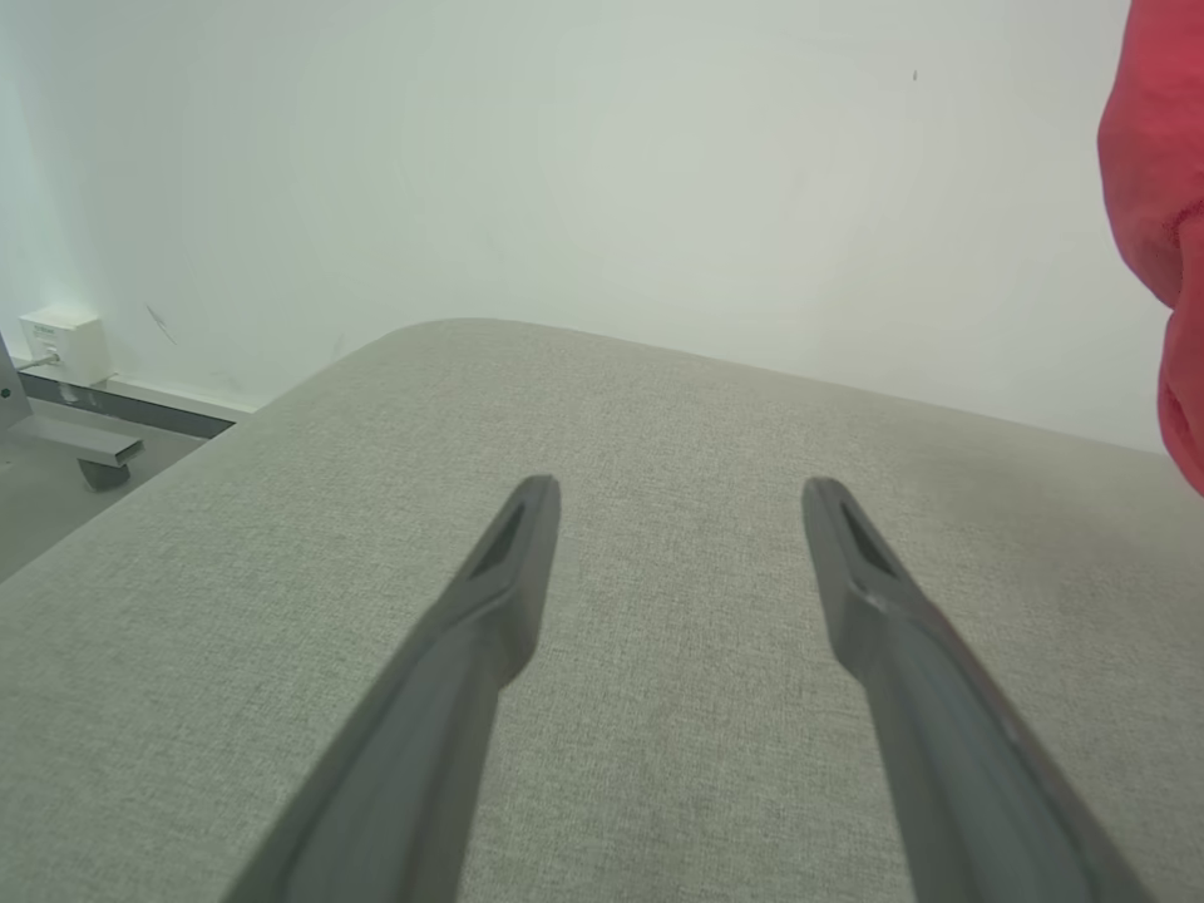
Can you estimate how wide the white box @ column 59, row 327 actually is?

Roughly 10 centimetres.

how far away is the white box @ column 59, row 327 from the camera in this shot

I'd estimate 77 centimetres.

